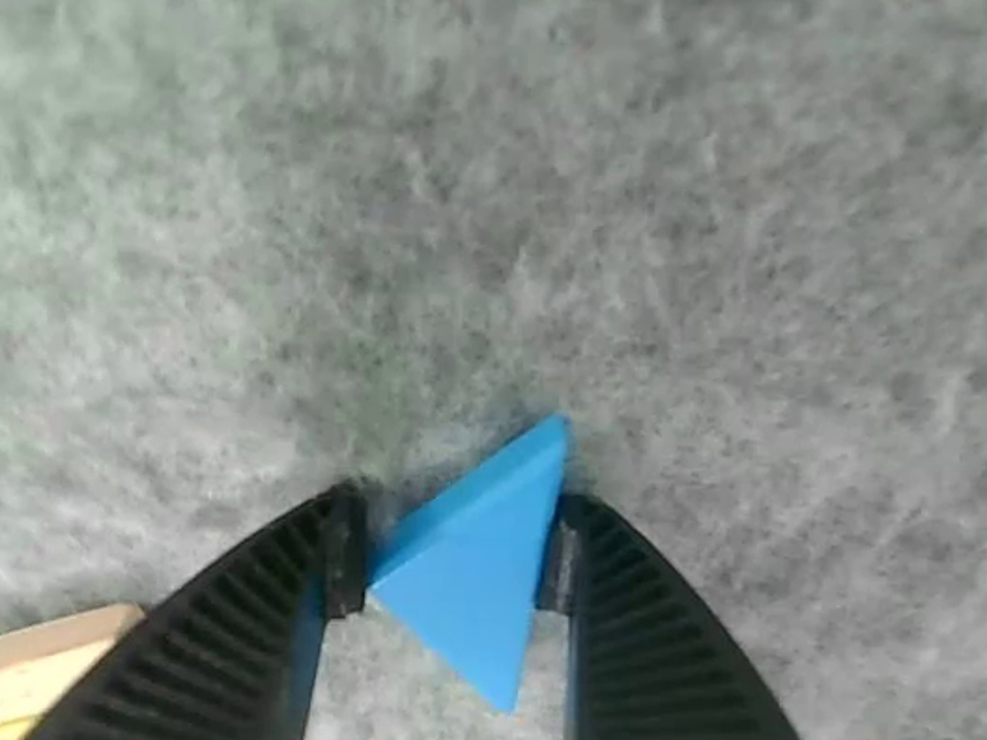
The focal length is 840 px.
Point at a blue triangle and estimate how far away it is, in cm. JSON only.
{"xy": [468, 567], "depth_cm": 10.9}
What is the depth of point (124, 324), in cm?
10.1
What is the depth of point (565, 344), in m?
0.101
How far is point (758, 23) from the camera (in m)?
0.085
